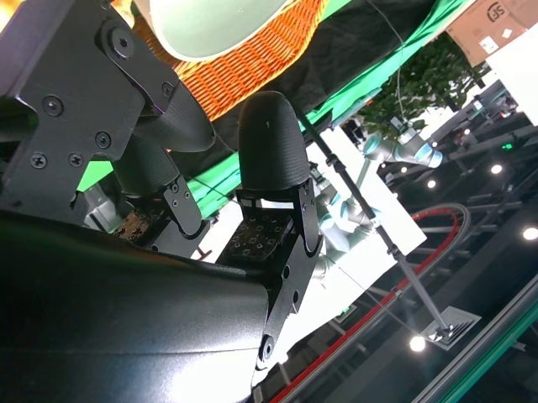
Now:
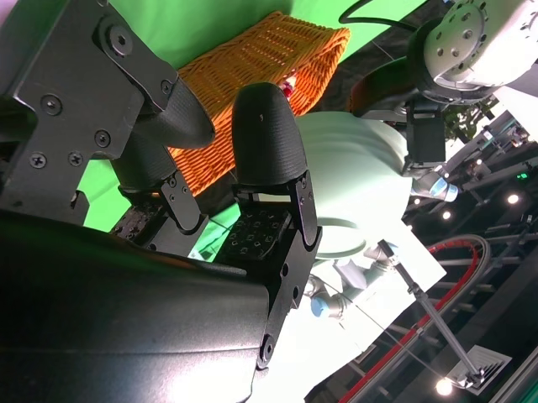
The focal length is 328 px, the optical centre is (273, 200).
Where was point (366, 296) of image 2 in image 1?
[349, 258]
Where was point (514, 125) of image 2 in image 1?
[504, 95]
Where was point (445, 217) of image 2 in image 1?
[430, 185]
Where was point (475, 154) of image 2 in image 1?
[463, 123]
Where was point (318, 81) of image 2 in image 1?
[303, 31]
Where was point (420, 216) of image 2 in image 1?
[406, 184]
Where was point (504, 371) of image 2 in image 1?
[473, 329]
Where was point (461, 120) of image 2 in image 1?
[453, 88]
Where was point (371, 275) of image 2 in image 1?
[355, 239]
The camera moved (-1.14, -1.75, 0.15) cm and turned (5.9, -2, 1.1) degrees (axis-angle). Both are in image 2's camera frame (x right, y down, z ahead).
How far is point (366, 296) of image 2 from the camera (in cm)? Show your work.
Match in image 1: (349, 258)
Lens distortion: small
Without the rotation = (349, 258) rotated by (-5.9, 2, -1.1) degrees = (365, 293)
Disparity in y = 293 − 296 = -3 px, too small to triangulate
Depth by eye ≈ 188.3 cm
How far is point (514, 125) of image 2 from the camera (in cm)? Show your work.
Match in image 1: (504, 95)
Lens distortion: small
Without the rotation = (504, 95) rotated by (-5.9, 2, -1.1) degrees = (513, 125)
Disparity in x = 513 − 514 = -1 px, too small to triangulate
Depth by eye ≈ 425.6 cm
